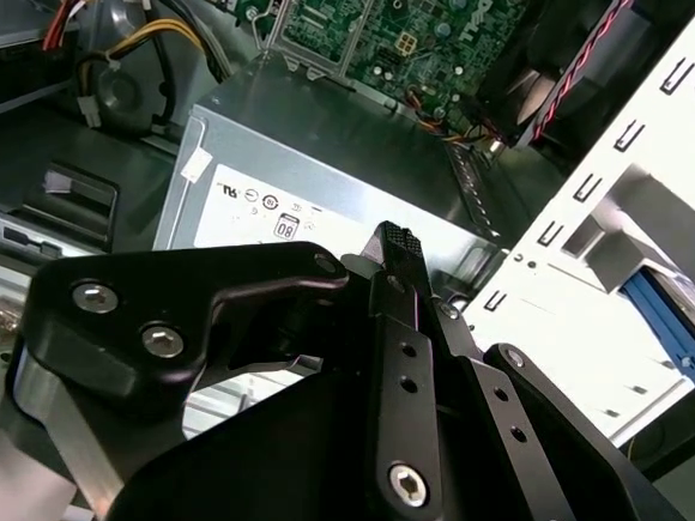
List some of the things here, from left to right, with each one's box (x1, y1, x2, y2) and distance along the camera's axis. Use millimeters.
1. yellow black cable: [78, 18, 204, 96], 248 mm
2. silver power supply unit: [155, 57, 498, 285], 189 mm
3. green circuit board: [282, 0, 528, 132], 291 mm
4. red black twisted cable: [532, 0, 633, 140], 149 mm

